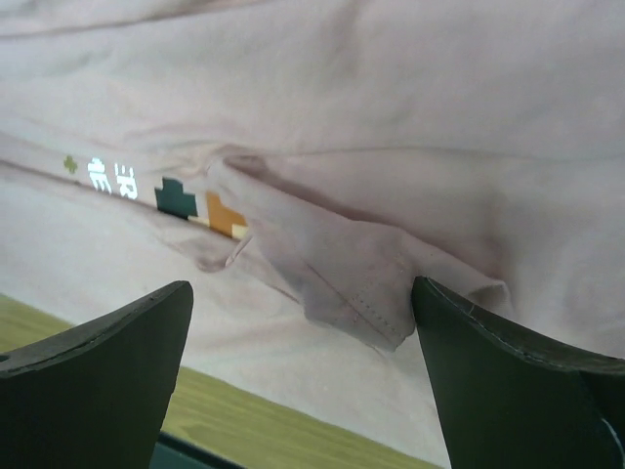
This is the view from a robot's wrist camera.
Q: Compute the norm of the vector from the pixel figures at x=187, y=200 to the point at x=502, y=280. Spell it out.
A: Sixteen centimetres
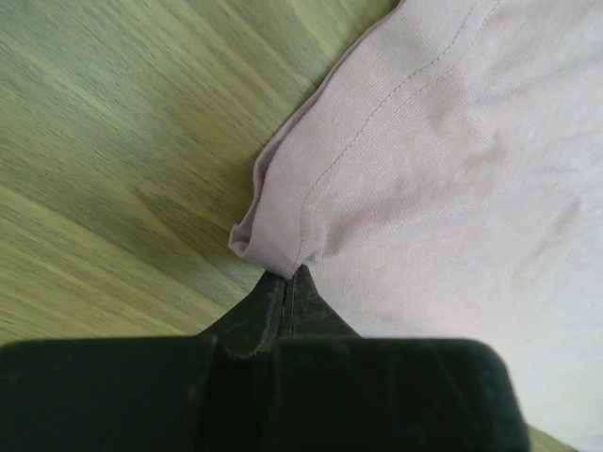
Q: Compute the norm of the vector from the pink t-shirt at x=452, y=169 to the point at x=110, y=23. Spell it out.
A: Thirteen centimetres
